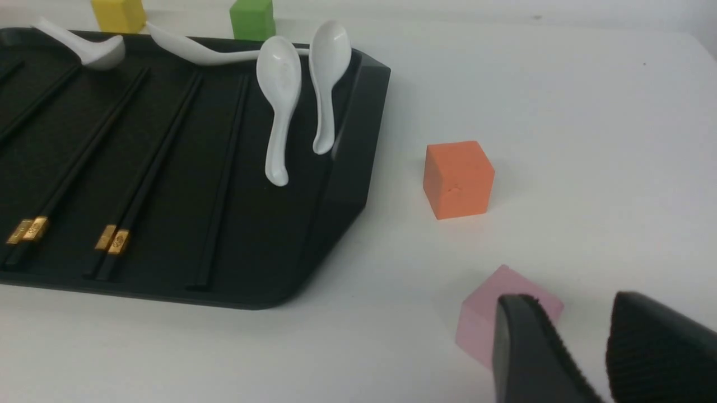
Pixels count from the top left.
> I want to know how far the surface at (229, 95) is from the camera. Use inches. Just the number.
18.3
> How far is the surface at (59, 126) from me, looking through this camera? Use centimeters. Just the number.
43.0
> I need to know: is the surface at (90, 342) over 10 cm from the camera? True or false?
true
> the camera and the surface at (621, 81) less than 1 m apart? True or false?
true
